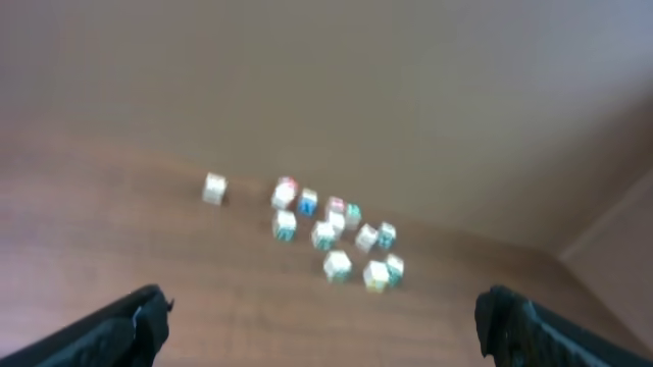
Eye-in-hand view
From this vantage point, how far off is the spot at pixel <547, 37>?
A. 42 centimeters B. 89 centimeters C. 130 centimeters D. 62 centimeters
=> D
What's the distance to the spot at pixel <120, 53> from the camera position?
A. 52 centimeters B. 91 centimeters
=> A
So how far away from us is the spot at pixel <578, 298> in this picture?
A. 17 centimeters B. 81 centimeters C. 175 centimeters D. 38 centimeters
=> B
Depth estimate for the spot at pixel <428, 98>, please.
A. 65 centimeters B. 32 centimeters
=> A
Would the spot at pixel <435, 85> be farther from the viewpoint than the spot at pixel <234, 313>?
A. No B. Yes
=> B
